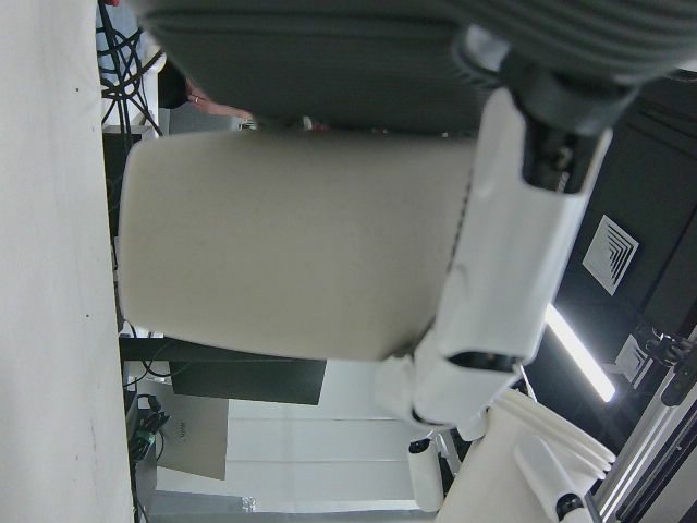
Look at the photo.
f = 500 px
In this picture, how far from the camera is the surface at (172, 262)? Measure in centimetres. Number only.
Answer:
10.6
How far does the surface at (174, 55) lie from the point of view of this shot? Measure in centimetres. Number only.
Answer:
8.5
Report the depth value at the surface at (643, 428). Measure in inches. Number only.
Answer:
35.8
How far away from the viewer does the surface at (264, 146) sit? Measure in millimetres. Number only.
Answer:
106
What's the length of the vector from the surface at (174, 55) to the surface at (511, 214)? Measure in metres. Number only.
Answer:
0.062
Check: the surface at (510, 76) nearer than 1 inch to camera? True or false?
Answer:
False.
